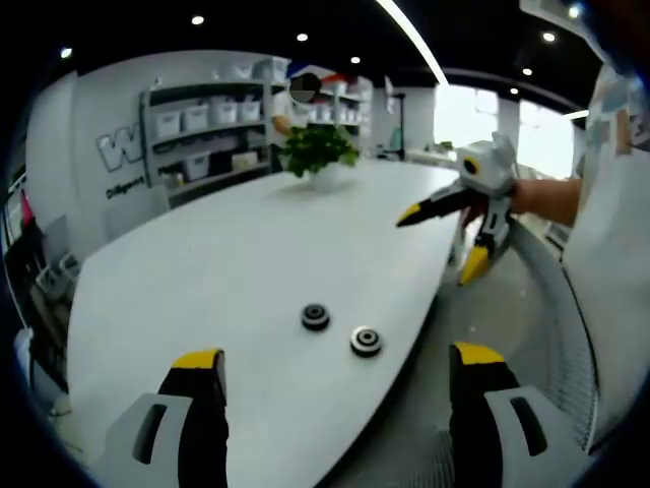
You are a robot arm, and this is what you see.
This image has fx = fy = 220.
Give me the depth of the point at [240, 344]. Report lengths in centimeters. 28 centimeters
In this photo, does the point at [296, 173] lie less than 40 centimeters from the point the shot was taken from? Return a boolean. false
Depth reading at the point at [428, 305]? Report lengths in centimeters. 33 centimeters
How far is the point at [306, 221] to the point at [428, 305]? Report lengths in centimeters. 44 centimeters
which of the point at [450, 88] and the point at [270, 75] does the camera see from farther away the point at [450, 88]
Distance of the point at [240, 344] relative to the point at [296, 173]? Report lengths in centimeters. 79 centimeters
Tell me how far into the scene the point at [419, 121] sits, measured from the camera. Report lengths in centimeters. 400 centimeters
